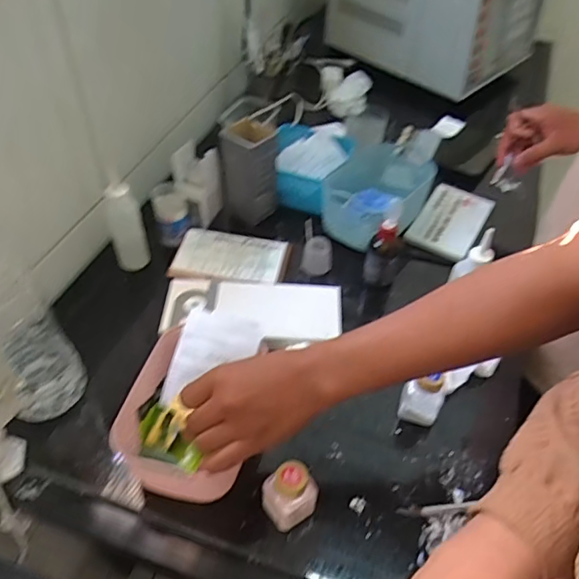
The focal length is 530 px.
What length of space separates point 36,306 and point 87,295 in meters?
0.350

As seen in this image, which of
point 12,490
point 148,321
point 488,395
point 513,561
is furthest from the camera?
point 148,321

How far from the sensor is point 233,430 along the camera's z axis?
1.445 feet

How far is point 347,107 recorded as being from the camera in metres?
1.222

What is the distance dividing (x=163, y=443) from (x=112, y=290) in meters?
0.407

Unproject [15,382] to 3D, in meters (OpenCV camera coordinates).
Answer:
(-0.271, 0.094, 0.523)

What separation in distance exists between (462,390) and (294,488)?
10.38 inches

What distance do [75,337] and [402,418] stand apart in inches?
22.64

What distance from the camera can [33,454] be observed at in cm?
58.6

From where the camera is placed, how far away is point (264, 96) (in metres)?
1.119

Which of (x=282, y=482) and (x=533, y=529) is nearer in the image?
(x=533, y=529)

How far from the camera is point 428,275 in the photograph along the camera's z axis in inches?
30.19

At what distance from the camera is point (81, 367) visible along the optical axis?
638 millimetres

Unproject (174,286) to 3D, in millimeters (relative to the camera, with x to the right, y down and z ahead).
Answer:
(-153, -1, 711)

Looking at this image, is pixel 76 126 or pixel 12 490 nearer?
pixel 12 490

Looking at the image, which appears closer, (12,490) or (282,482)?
(282,482)

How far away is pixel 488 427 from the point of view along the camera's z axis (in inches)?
22.79

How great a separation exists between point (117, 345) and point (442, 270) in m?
0.552

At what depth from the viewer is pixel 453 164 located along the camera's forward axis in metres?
1.175

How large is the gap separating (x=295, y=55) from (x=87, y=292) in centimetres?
67.7

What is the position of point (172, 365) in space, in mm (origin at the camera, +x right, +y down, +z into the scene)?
(-126, 83, 565)

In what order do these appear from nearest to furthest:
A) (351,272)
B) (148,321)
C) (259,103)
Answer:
(351,272) → (148,321) → (259,103)

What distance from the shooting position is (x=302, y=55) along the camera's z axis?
1.183 m
